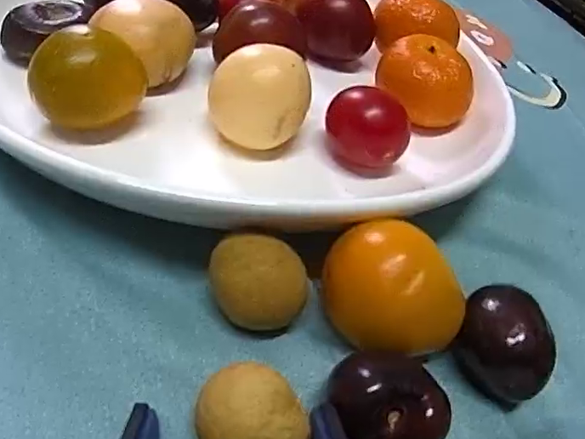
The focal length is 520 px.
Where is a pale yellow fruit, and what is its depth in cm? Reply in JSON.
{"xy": [251, 419], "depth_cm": 11.0}
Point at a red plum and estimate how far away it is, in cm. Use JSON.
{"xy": [366, 126], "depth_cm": 17.3}
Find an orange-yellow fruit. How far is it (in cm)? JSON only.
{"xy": [394, 287], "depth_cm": 12.8}
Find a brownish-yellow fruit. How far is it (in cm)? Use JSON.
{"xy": [258, 280], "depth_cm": 13.4}
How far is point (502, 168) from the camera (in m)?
0.221
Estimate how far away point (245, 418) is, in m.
0.110
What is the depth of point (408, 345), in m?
0.132
